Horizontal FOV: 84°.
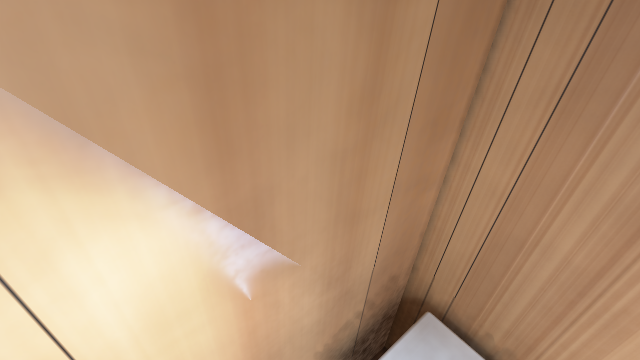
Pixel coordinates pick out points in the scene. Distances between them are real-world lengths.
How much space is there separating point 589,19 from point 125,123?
3.925 ft

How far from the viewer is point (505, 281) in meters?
1.56

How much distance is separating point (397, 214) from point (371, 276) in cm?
36.0

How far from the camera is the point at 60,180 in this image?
1.653ft

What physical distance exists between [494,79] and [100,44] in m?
1.21

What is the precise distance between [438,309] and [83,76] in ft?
6.57

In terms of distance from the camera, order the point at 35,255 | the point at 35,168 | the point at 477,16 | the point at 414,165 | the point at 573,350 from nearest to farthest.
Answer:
the point at 35,168 → the point at 35,255 → the point at 477,16 → the point at 414,165 → the point at 573,350

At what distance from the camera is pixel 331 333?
1657mm

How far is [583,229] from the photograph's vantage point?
48.08 inches

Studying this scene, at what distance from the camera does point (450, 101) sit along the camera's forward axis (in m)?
1.23

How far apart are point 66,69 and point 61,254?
29.9 cm

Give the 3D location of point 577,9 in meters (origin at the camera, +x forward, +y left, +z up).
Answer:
(0.998, -0.727, 0.482)

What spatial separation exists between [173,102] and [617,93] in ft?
3.85

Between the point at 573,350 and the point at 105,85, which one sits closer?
the point at 105,85

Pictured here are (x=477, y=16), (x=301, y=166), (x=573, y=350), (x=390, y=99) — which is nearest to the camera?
(x=301, y=166)

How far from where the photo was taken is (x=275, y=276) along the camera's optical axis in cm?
104.3

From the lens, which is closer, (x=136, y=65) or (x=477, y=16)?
(x=136, y=65)

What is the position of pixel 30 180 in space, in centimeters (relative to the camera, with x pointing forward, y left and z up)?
(47.8, 39.2, -0.1)

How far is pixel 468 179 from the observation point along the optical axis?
4.903 ft

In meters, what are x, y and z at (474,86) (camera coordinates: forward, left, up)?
(1.294, -0.566, 0.342)

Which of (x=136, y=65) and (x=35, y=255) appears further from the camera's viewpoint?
(x=35, y=255)

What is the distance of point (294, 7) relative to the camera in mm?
614

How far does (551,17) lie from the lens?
1.05 metres
